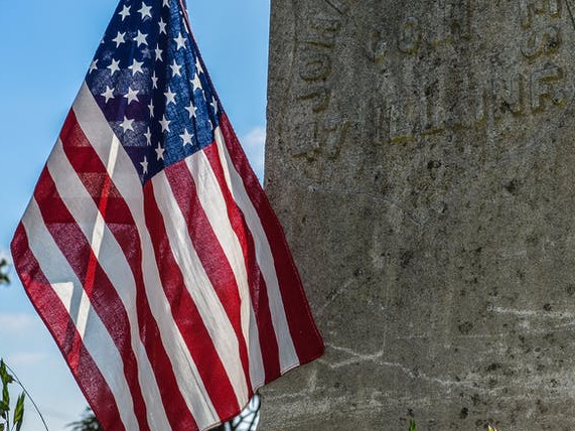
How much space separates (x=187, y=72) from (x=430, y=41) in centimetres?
85

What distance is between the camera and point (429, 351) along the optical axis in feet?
11.2

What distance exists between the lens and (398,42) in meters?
3.70

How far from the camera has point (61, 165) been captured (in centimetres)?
365

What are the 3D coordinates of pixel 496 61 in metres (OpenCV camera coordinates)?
(0.67, -0.49, 3.51)

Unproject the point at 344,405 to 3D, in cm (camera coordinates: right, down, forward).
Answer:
(19, 62, 354)

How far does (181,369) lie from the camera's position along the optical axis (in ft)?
11.4

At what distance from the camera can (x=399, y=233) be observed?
3551 mm

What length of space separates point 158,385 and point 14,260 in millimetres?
647

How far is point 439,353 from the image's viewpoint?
339 cm

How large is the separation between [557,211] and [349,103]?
0.82 m

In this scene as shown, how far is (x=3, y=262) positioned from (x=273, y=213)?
134ft

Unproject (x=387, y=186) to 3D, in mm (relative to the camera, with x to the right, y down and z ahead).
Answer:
(328, -94, 3590)

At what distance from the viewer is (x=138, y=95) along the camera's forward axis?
3.76 m

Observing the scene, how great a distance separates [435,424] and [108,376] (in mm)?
1053

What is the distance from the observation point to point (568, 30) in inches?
134

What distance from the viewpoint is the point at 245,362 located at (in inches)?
140

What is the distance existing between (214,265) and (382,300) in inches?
22.1
